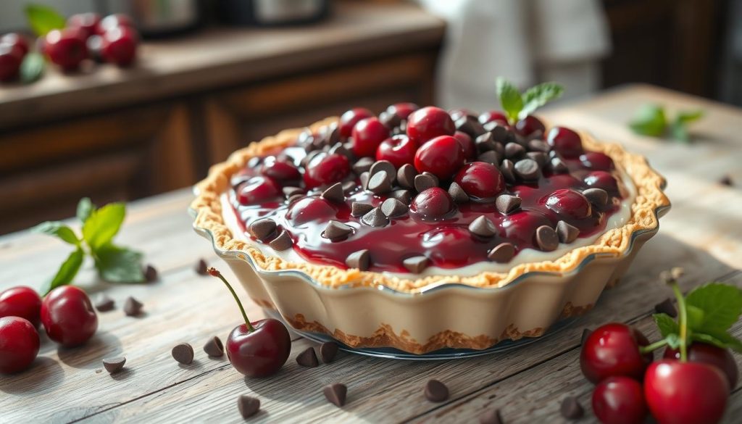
Between the mint sprig at (94, 245) and the whole cherry at (256, 342), the object deeper in the scene is the mint sprig.
The range from the camera to the cherry topping at (481, 180) is 53 centimeters.
The camera depth at the dark red cherry at (614, 353) is 48 centimeters.
